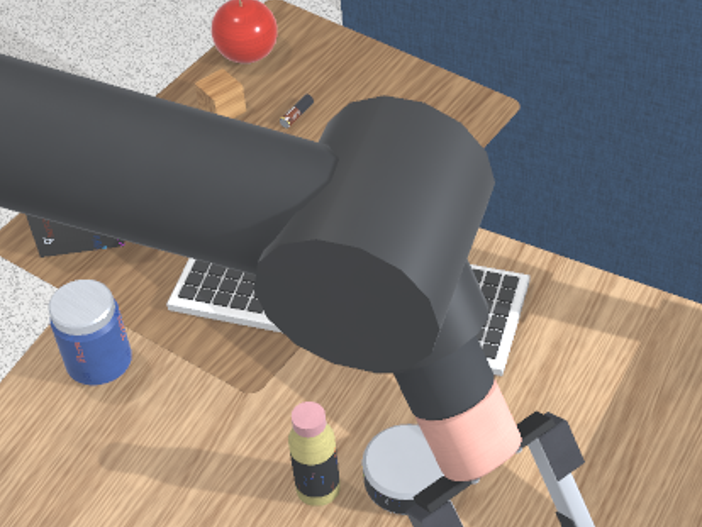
What is the range offset of the point at (158, 65) behind the bottle near (314, 454), in metres?
1.67
Please compute the straight-line distance between the jar near (89, 332) and the bottle near (314, 454). I need it in metres.
0.27
Camera-to-cube near (221, 94) range, in metres?
1.65
How far away from the viewer does the jar near (89, 332) sit, in metres?
1.36
What's the as-the-crow-flies distance from the can near (399, 466) to the point at (675, 380), in metres?
0.30
At what distance from the camera does the can near (399, 466) appear, in metres?
1.29
Work out how far the point at (484, 402) is from the camera's viewpoint. I need it in metres.
0.84
